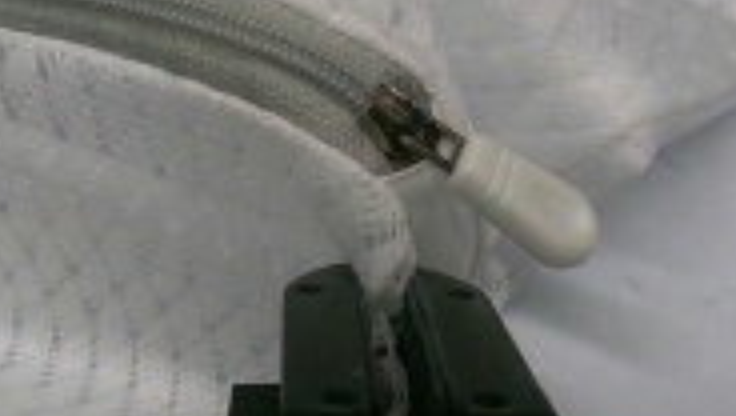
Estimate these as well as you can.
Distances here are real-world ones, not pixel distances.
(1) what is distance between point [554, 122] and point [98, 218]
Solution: I get 76 millimetres.
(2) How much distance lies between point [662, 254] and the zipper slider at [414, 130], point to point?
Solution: Around 62 millimetres, point to point.
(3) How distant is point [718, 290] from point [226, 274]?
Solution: 87 millimetres
